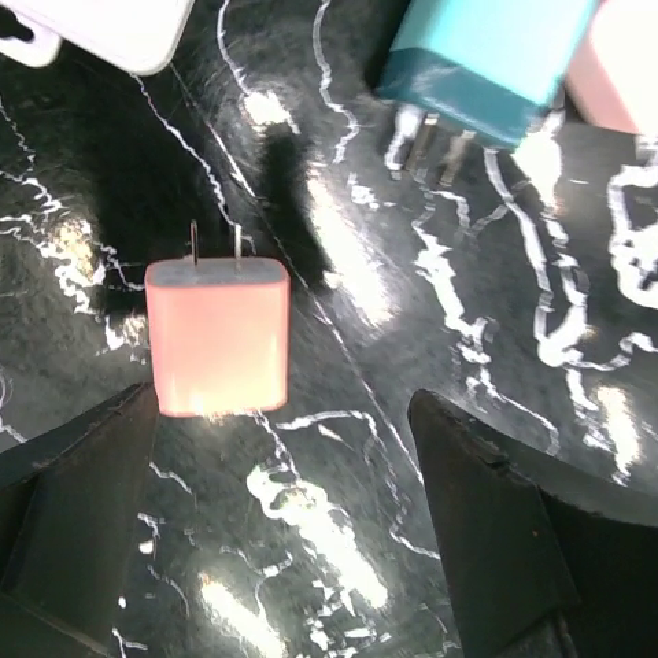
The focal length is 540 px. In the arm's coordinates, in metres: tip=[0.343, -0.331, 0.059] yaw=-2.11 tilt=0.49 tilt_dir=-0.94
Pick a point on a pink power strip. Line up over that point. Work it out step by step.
Pink power strip: at (649, 69)
Spot straight below the gripper: (274, 373)
Gap right in the image ≈ 0.101 m
Gap up in the image ≈ 0.086 m
Image right, in the arm's axes = (cos(yaw), sin(yaw)) = (cos(-2.11), sin(-2.11)) = (-0.513, -0.858)
Image up, in the arm's axes = (-sin(yaw), cos(yaw)) = (0.858, -0.513)
Move = gap right × image right + gap up × image up = 0.101 × (-0.513, -0.858) + 0.086 × (0.858, -0.513) = (0.022, -0.131) m
Goal = tip + move = (0.343, -0.331) + (0.022, -0.131) = (0.365, -0.462) m
Distance to move = √(0.022² + (-0.131)²) = 0.133 m
Lined up to begin with (within 0.02 m)? 0.133 ≥ 0.02, so no
